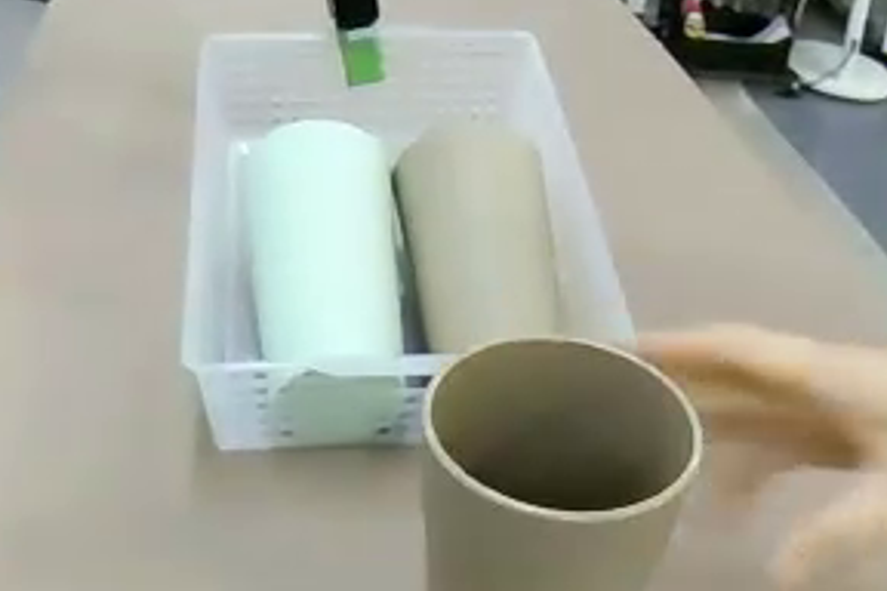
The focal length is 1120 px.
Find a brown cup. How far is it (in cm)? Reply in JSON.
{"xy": [562, 441], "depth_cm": 38.6}
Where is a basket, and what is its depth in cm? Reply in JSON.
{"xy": [260, 81], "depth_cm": 68.5}
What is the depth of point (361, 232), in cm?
55.6
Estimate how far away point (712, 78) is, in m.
3.04
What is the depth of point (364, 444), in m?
0.57
